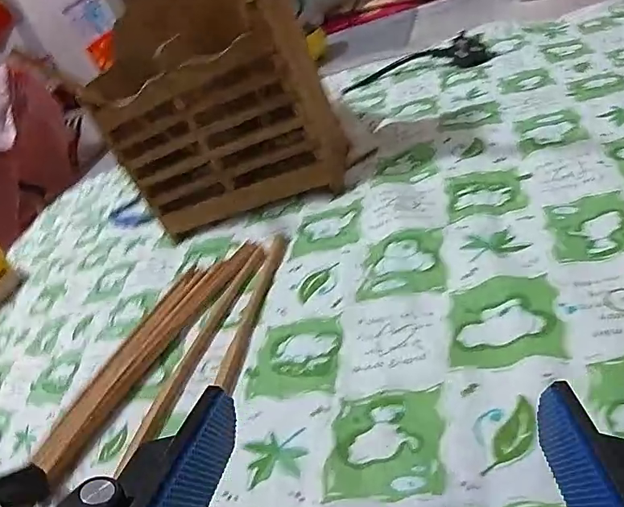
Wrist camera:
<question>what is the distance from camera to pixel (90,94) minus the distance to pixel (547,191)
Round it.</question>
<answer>8 cm</answer>
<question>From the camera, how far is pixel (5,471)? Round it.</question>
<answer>24 cm</answer>
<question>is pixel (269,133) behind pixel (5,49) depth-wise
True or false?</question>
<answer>False</answer>
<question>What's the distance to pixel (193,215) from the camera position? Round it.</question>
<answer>35 cm</answer>
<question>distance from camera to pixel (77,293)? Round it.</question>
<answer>38 cm</answer>
